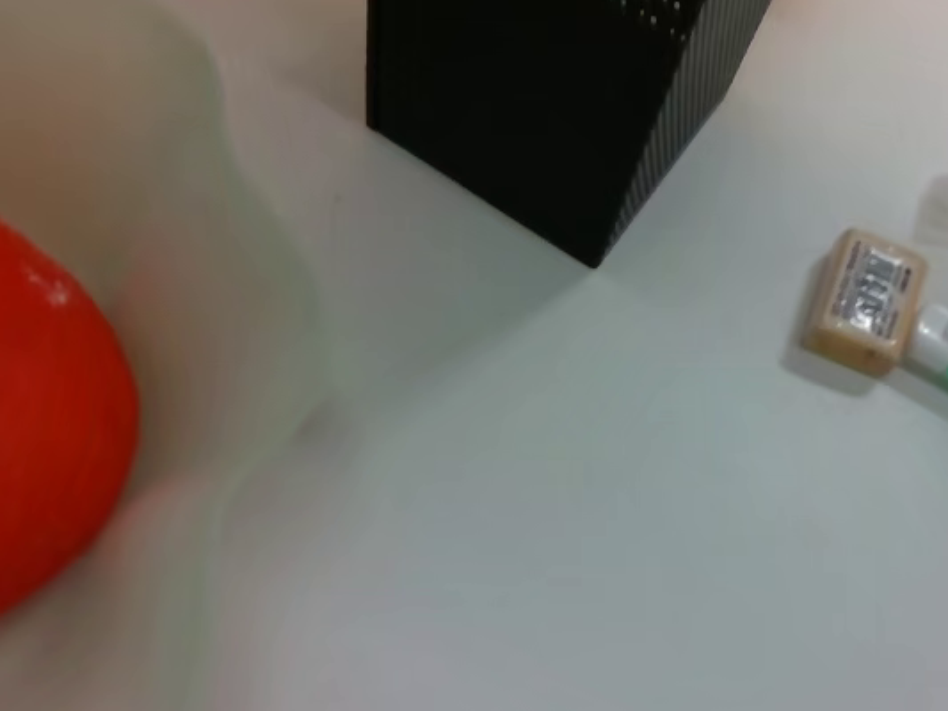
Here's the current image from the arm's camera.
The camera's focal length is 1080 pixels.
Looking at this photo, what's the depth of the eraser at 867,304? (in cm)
26.8

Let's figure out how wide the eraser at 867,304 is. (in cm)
2.5

